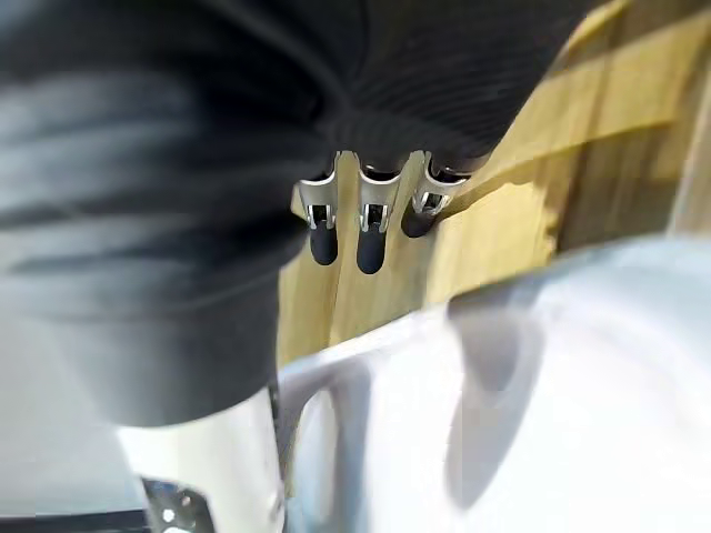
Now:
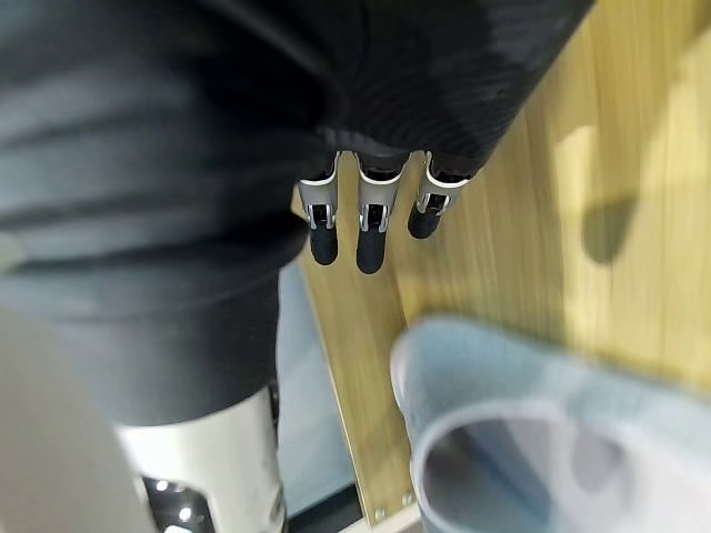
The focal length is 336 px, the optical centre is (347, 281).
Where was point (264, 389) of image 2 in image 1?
on the gripper
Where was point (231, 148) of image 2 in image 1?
on the gripper
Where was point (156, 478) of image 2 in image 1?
on the gripper
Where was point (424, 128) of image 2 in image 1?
on the gripper
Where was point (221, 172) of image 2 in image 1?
on the gripper
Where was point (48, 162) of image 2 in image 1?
on the gripper
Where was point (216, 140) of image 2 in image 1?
on the gripper
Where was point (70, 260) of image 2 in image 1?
on the gripper
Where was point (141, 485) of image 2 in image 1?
on the gripper
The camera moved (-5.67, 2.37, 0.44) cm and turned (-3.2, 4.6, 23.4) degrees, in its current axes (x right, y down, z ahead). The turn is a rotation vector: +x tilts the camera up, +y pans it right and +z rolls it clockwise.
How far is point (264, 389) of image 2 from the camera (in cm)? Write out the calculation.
Match in image 1: it moves with the camera, so can't triangulate
Depth ≈ 6.7 cm
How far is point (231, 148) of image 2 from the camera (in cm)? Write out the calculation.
Match in image 1: it moves with the camera, so can't triangulate
Depth ≈ 4.5 cm
